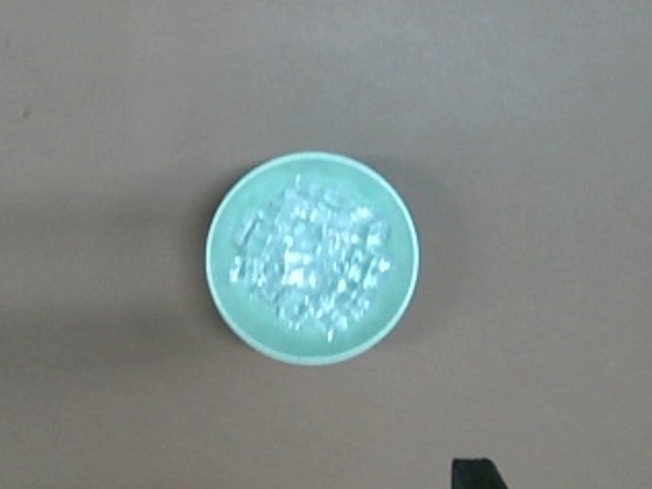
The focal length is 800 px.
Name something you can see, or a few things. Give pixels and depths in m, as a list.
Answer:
- bowl [312, 261]: 0.539 m

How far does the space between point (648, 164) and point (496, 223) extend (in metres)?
0.113

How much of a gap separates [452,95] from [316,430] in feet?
0.835

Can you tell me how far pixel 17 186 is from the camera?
1.780ft

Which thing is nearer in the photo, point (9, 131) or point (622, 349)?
point (9, 131)

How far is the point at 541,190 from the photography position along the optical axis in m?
0.565

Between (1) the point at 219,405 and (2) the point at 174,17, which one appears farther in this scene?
(1) the point at 219,405

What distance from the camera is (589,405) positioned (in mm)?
591

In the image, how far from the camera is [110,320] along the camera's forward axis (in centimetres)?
56.1

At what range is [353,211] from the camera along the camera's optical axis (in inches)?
21.17

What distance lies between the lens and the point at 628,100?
558 millimetres

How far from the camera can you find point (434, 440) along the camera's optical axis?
588 mm

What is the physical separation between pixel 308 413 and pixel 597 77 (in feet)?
1.014

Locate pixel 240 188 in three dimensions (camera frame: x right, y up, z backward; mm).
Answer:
(-55, 36, -502)

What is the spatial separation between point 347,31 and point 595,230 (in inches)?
8.69

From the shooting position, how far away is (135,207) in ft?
1.804

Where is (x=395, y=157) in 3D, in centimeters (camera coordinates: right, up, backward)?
(4.7, 6.1, -55.5)
